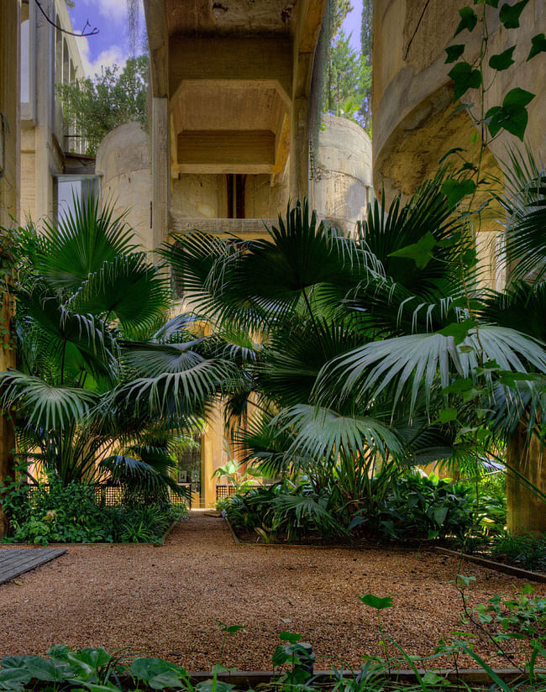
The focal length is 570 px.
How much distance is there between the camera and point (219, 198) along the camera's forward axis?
14.9m

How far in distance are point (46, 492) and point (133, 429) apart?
0.88m

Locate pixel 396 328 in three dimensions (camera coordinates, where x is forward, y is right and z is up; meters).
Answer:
(3.33, 0.72, 0.10)

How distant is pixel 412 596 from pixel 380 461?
2.83 meters

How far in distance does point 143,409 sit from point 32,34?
15.0 metres

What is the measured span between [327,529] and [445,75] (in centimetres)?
416

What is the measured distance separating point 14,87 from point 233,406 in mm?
3586

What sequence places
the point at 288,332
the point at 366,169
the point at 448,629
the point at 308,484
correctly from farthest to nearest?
the point at 366,169
the point at 308,484
the point at 288,332
the point at 448,629

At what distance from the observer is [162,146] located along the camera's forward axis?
9914 mm

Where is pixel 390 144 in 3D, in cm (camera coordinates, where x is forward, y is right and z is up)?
(634, 130, 225)

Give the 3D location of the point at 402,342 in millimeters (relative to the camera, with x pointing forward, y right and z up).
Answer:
(2359, 538, 16)

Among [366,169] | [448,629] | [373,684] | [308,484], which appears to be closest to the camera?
[373,684]

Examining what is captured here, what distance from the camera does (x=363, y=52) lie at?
782 cm

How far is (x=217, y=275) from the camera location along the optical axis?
4512 millimetres

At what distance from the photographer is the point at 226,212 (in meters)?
15.0

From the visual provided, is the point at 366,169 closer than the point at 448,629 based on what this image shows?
No

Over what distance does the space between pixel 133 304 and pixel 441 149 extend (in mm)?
3861

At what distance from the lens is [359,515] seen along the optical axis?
450 centimetres

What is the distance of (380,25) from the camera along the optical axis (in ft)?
22.6

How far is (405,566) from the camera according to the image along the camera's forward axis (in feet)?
11.4

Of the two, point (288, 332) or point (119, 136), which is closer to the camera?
point (288, 332)

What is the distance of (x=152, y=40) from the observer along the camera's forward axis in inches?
367
